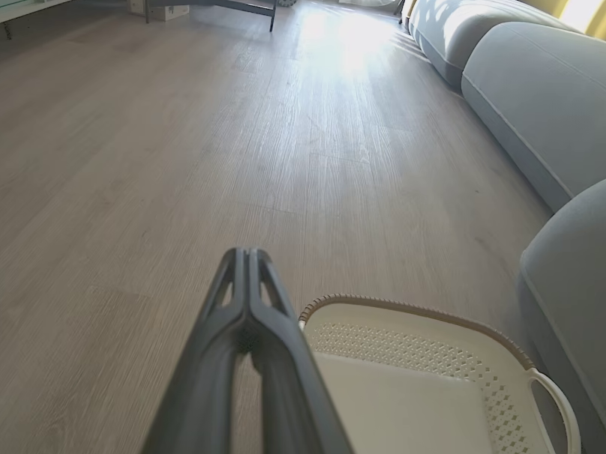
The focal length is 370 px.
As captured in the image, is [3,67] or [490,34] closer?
[3,67]

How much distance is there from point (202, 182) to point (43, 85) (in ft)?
2.51

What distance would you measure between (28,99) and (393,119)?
125.8 centimetres

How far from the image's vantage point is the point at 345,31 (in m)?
2.49

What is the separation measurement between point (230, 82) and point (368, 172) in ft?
2.36

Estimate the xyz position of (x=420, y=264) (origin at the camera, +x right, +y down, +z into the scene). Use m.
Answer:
(0.246, 0.078, 0.817)

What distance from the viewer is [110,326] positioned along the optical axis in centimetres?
54.9

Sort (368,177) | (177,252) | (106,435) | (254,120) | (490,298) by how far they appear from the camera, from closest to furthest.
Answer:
(106,435) → (177,252) → (490,298) → (368,177) → (254,120)

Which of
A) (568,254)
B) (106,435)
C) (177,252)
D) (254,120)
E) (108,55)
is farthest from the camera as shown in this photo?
(108,55)

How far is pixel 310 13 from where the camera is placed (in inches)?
111.07

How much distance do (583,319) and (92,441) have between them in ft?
2.21

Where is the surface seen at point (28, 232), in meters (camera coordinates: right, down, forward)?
(-0.535, 0.012, 0.648)

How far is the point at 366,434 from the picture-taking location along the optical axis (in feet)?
1.54

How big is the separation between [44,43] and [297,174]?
134.1 cm

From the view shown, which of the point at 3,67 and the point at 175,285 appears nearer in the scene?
the point at 175,285

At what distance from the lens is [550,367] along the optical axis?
0.60 m

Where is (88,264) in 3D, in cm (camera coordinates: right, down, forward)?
(-39.2, 7.0, 62.6)

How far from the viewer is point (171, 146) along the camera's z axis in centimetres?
97.9

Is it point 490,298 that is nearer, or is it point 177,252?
point 177,252

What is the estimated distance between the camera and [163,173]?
0.87 meters

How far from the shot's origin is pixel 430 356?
0.54 meters

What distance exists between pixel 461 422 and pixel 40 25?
220.3cm

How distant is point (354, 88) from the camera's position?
63.24 inches
